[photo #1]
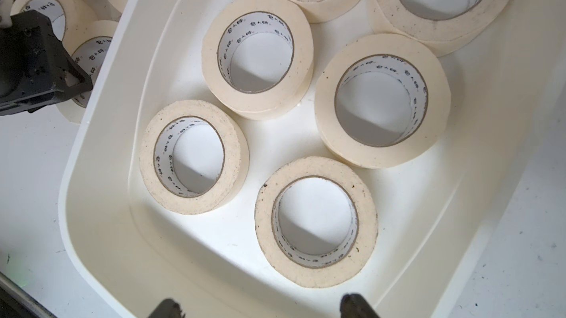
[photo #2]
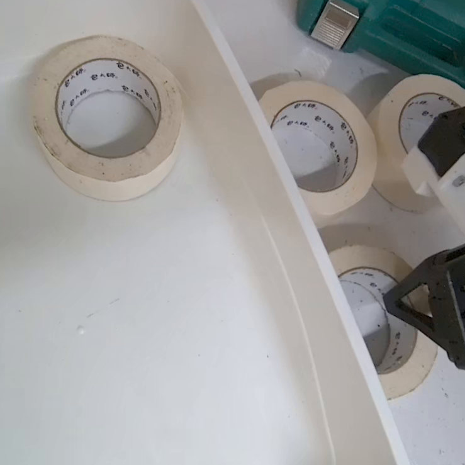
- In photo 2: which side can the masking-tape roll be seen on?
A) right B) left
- B
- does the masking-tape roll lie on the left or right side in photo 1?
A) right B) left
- B
